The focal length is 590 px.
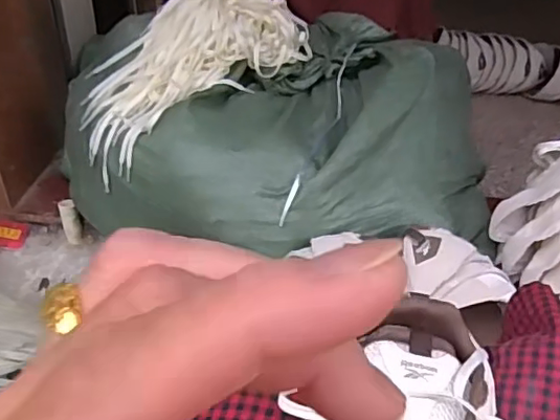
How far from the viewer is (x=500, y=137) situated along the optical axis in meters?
1.417

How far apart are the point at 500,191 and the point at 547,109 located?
427 mm

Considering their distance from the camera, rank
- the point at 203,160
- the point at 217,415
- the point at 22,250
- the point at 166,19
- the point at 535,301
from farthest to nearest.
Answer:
the point at 22,250 → the point at 166,19 → the point at 203,160 → the point at 535,301 → the point at 217,415

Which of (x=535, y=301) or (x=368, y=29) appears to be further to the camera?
(x=368, y=29)

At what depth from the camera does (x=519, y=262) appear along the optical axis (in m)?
0.823

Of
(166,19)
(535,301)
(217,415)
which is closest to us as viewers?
(217,415)

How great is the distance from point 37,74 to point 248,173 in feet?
1.734

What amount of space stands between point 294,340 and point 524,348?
0.392 meters

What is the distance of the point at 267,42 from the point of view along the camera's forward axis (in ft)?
3.091

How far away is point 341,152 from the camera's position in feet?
2.720

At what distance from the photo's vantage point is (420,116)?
904 millimetres

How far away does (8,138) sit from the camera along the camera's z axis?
3.483 ft

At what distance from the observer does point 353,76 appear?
964 millimetres

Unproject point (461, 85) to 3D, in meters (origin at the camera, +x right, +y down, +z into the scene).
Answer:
(0.302, -0.205, 1.000)

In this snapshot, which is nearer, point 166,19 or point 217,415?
point 217,415

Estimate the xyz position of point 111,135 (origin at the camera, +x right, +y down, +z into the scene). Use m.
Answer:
(-0.241, -0.105, 0.881)

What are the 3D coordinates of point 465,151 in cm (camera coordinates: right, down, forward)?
(30.5, -9.5, 97.8)

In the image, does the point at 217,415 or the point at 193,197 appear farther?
the point at 193,197

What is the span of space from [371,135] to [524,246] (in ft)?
0.855

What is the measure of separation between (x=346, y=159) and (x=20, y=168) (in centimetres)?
61.8

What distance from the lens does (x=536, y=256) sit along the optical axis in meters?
0.805

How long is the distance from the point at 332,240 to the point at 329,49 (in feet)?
1.214

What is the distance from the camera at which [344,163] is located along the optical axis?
82.2 cm
